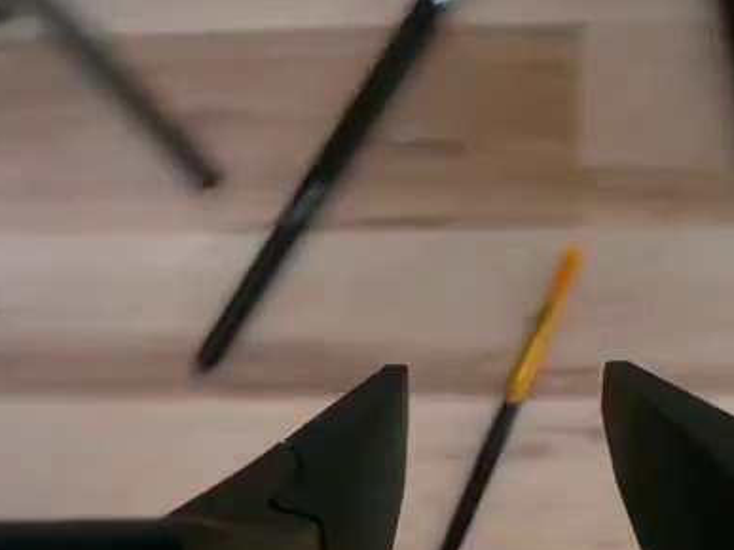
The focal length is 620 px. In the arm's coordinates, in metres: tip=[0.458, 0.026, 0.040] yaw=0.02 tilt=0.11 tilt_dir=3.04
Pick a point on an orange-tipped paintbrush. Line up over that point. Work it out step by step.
Orange-tipped paintbrush: at (539, 325)
Where the gripper would land: (522, 300)
Error right in the picture ≈ 0.004 m
Error up in the picture ≈ -0.006 m
Picture right, in the arm's axes = (cos(yaw), sin(yaw)) = (cos(0.02), sin(0.02)) = (1.000, 0.020)
Picture up, in the arm's axes = (-sin(yaw), cos(yaw)) = (-0.020, 1.000)
Move = error right · picture right + error up · picture up = 0.004 · (1.000, 0.020) + (-0.006) · (-0.020, 1.000) = (0.004, -0.006) m
Goal = tip + move = (0.458, 0.026) + (0.004, -0.006) = (0.462, 0.020) m
Distance to move = √(0.004² + (-0.006)²) = 0.007 m
Lined up to begin with (within 0.02 m)? 0.007 < 0.02, so yes
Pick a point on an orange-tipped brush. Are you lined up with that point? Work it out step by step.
Orange-tipped brush: at (514, 395)
Where the gripper would land: (522, 300)
Error right in the picture ≈ -0.001 m
Error up in the picture ≈ -0.025 m
Picture right, in the arm's axes = (cos(yaw), sin(yaw)) = (cos(0.02), sin(0.02)) = (1.000, 0.020)
Picture up, in the arm's axes = (-sin(yaw), cos(yaw)) = (-0.020, 1.000)
Move = error right · picture right + error up · picture up = -0.001 · (1.000, 0.020) + (-0.025) · (-0.020, 1.000) = (-0.001, -0.025) m
Goal = tip + move = (0.458, 0.026) + (-0.001, -0.025) = (0.457, 0.001) m
Distance to move = √((-0.001)² + (-0.025)²) = 0.025 m
Lined up (within 0.02 m)? 0.025 ≥ 0.02, so no
